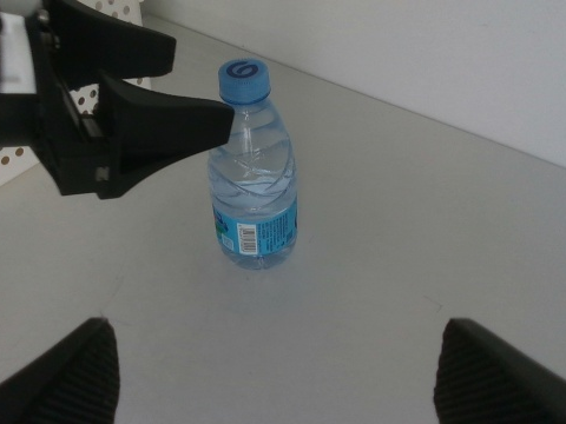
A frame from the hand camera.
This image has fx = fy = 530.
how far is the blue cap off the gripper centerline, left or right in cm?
It's 1 centimetre to the left.
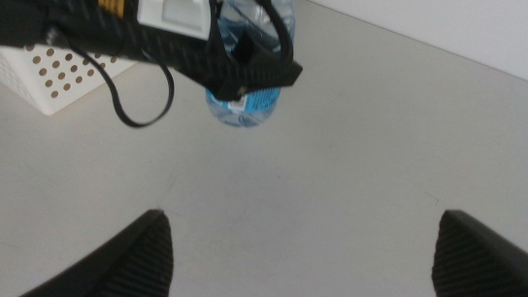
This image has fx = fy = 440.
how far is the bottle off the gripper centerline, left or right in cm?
It's 4 centimetres to the left.
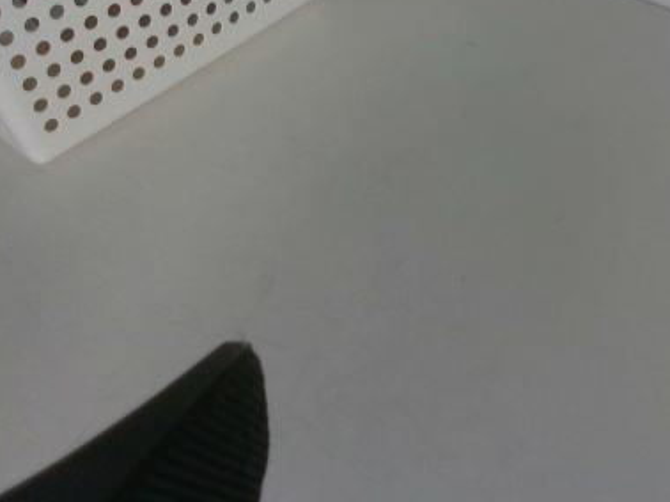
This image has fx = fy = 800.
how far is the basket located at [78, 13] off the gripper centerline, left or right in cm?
It's 23 centimetres to the left.
